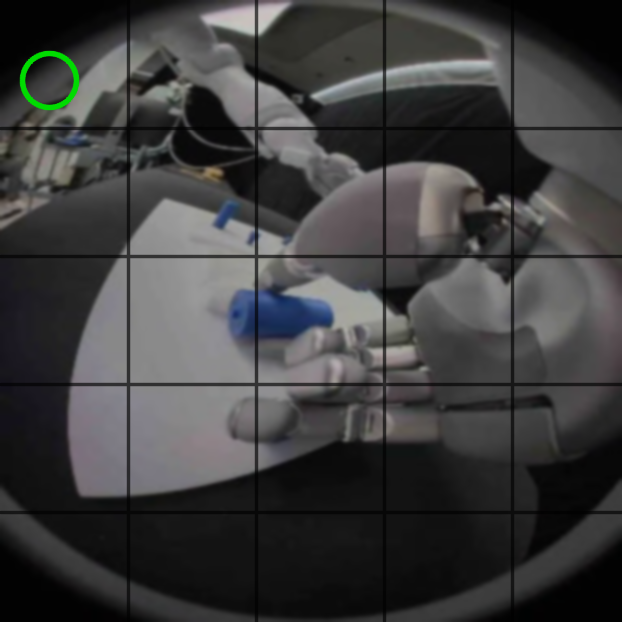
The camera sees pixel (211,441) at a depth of 3 inches.
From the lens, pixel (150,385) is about 3 inches away.
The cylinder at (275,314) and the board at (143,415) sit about 3 inches from each other.
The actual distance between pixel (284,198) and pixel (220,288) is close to 73 inches.
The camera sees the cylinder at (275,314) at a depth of 5 inches.
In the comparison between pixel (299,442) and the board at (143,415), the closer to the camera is the board at (143,415).
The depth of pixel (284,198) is 61 inches.
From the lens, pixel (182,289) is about 5 inches away.
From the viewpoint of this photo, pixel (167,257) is 6 inches away.
